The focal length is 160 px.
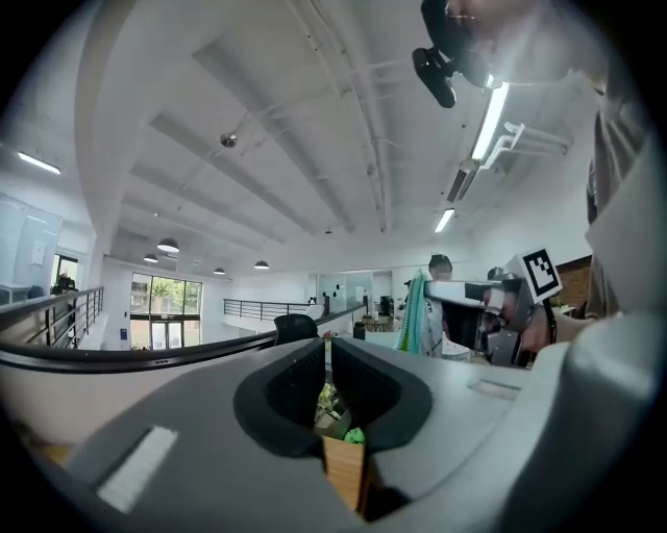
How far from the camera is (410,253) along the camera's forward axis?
484.0 cm

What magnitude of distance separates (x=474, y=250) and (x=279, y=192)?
6.11 metres

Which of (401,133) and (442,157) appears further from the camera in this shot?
(442,157)

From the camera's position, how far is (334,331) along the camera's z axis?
178.2cm

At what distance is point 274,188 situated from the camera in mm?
3587

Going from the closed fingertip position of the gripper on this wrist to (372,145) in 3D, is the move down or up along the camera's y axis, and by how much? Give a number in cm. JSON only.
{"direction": "up", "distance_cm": 180.7}

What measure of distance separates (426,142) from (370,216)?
9.269 ft

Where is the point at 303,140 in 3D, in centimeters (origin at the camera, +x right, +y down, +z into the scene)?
(-41.6, -205.7, 220.4)

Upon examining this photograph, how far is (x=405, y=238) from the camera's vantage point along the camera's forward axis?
4.97 metres

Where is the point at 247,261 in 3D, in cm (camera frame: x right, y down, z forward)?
(-372.9, -7.6, 675.4)

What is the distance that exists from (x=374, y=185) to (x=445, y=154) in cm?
146.5

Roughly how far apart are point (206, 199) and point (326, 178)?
3304mm

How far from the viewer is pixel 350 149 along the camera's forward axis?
7.732 feet

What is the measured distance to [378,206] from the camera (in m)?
3.74

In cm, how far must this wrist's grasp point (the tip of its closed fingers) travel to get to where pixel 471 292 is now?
17.0

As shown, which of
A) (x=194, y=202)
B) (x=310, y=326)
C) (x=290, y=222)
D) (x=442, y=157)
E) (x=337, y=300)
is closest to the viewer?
(x=310, y=326)

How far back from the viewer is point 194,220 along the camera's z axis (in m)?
4.14

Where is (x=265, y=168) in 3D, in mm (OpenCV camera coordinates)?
(-1328, -1999, 2865)

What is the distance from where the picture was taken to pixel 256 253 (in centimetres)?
670.4

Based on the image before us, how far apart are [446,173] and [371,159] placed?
5.286 feet

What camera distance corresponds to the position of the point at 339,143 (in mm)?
2248

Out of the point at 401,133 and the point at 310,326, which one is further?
the point at 401,133

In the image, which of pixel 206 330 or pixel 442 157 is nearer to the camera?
pixel 442 157

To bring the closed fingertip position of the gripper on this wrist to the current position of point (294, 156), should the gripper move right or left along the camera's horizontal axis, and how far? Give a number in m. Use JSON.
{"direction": "left", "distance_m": 0.611}

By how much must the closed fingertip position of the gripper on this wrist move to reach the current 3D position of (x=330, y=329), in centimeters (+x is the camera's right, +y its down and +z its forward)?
(1.5, 71.3, 162.8)

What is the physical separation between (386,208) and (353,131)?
229.9 centimetres

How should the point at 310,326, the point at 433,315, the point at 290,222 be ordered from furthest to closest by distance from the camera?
the point at 290,222
the point at 310,326
the point at 433,315
